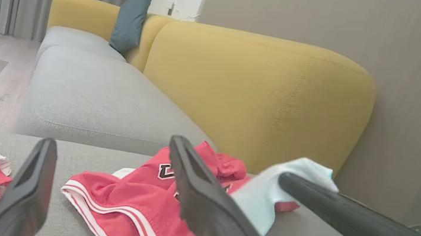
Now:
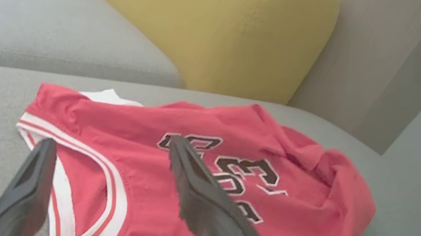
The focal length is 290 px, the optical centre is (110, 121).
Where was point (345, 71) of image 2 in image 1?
[386, 158]
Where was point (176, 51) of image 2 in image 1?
[215, 130]
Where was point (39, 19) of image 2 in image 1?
[92, 97]
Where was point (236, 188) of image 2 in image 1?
out of view
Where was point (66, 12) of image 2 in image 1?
[114, 91]
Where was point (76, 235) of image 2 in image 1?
out of view
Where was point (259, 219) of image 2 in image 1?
out of view
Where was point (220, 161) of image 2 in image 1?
out of view
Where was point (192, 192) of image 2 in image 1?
on the gripper
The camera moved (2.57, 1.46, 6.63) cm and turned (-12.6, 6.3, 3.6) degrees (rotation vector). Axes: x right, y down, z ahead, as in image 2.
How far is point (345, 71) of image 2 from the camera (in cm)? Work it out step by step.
Same point in image 1: (386, 158)
Lens distortion: too large to triangulate
Estimated depth ~ 73.3 cm
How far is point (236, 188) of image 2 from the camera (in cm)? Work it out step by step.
Same point in image 1: out of view, so can't triangulate
Estimated depth ~ 27.2 cm
